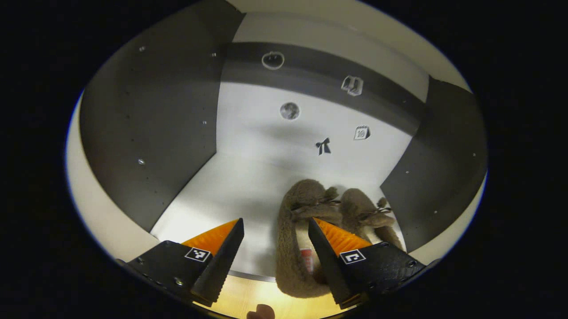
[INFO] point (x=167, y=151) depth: 0.170 m
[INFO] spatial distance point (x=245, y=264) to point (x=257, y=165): 0.271 m
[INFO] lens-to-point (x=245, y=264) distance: 0.141 m
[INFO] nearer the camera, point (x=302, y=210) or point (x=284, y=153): point (x=302, y=210)
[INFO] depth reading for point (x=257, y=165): 0.367 m
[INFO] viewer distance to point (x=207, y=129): 0.290 m
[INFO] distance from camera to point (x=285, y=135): 0.340 m
